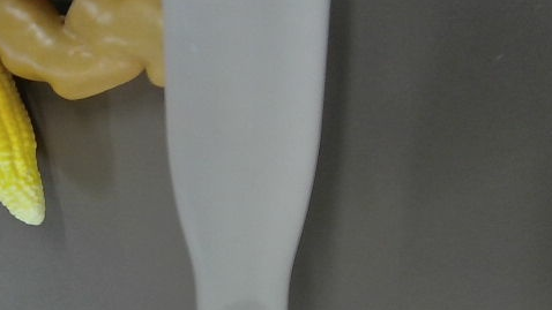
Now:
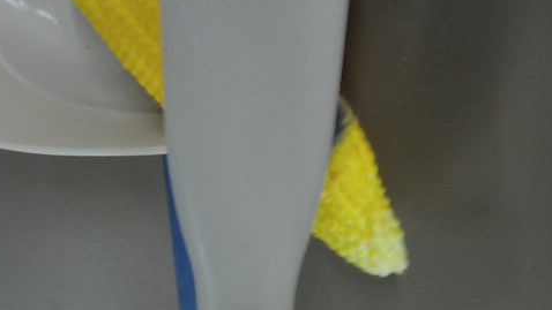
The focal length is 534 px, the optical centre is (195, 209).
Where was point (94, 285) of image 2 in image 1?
out of view
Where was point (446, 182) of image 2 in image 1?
hidden
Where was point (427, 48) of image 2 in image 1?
out of view
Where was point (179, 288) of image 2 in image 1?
out of view
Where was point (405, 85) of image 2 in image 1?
out of view
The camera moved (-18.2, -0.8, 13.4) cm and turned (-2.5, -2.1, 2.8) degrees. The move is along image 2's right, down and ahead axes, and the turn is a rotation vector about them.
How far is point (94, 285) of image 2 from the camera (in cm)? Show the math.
Same point in image 1: out of view, so can't triangulate
Depth: about 27.6 cm
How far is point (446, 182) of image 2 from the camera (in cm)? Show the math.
Same point in image 1: hidden, so can't triangulate
Depth: about 17.6 cm
